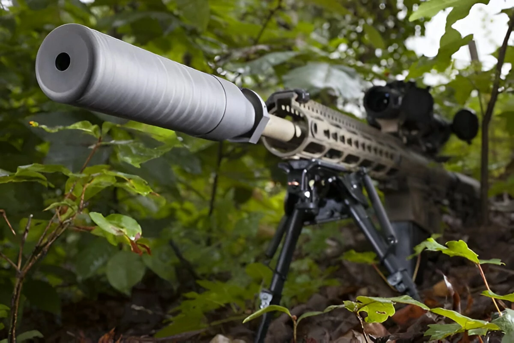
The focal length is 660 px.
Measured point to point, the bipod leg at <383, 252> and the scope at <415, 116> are 25.5cm apart.
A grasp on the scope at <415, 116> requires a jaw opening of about 8.7cm.
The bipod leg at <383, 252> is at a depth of 78.8cm.
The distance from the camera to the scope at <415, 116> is 95.6cm.
